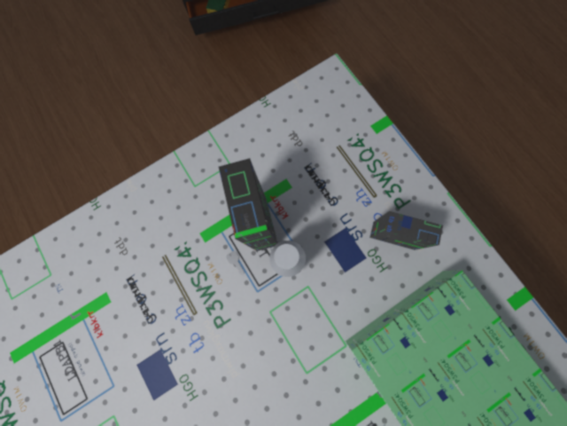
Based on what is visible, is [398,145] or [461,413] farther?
[398,145]

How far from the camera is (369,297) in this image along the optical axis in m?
0.465

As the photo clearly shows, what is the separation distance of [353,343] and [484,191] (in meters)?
1.077

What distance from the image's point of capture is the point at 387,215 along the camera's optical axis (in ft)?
1.335

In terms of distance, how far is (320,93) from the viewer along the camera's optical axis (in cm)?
54.3

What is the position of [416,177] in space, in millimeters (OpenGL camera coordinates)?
(230, 62, -502)

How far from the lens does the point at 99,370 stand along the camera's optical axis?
18.14 inches

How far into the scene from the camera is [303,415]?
1.428 feet

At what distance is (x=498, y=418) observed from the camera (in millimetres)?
374

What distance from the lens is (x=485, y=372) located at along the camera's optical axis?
38.5 cm

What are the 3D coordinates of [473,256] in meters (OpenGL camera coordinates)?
(0.308, -0.071, -0.471)

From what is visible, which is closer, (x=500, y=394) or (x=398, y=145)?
(x=500, y=394)

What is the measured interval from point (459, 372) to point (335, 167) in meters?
0.348

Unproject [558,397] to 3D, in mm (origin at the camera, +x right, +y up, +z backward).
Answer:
(355, -238, -376)

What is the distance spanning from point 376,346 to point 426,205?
0.804 ft

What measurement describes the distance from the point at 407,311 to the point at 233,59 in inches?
52.88

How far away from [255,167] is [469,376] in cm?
44.0

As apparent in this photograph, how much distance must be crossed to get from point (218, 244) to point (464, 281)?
37.8 centimetres

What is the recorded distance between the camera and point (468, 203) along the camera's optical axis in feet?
3.848

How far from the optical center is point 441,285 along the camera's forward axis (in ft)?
1.347
